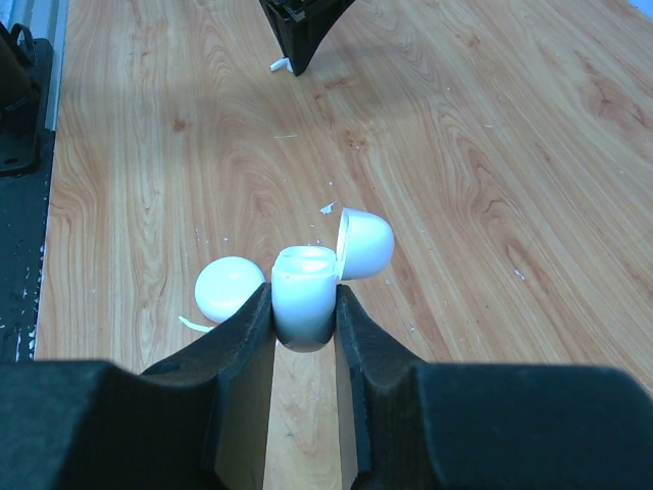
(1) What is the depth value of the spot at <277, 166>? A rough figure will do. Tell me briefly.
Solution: 36 centimetres.
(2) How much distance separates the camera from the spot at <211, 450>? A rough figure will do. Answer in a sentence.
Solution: It's roughly 6 centimetres from the lens.
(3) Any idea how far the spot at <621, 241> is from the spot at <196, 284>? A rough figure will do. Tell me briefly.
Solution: Roughly 34 centimetres in a straight line.
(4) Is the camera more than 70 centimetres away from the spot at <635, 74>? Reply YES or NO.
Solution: NO
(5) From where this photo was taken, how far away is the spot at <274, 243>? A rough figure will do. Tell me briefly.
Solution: 32 centimetres, roughly.
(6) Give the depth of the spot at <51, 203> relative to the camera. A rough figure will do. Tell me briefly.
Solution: Estimated at 33 centimetres.
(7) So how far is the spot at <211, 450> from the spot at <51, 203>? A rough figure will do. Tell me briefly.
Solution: About 35 centimetres.
